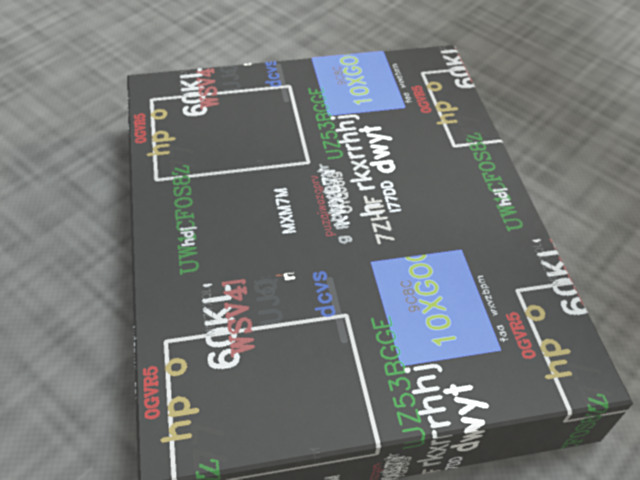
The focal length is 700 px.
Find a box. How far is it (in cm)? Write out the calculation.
Pixel: (345, 278)
Endpoints: (133, 288), (555, 249)
Size in the image = sqrt((555 - 133)**2 + (288 - 249)**2) = 424 px
Physical size ~ 11.4 cm
Depth = focal length * physical size / size in the image = 700 * 11.4 / 424 = 18.8 cm
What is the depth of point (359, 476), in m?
0.169
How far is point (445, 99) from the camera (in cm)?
23.1
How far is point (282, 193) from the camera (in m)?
0.203
